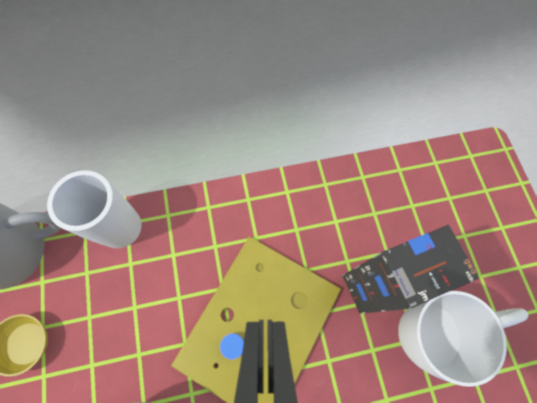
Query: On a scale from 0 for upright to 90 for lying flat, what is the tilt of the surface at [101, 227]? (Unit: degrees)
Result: 1
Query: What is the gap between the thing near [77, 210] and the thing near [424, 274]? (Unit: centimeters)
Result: 22.1
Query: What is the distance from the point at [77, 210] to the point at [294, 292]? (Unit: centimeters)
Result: 22.9
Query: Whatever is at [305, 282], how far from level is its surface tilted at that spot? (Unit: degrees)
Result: 0
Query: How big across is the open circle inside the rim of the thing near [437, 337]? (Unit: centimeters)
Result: 7.1
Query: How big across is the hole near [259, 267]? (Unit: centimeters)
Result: 0.9
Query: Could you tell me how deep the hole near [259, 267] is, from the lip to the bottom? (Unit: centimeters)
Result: 0.4
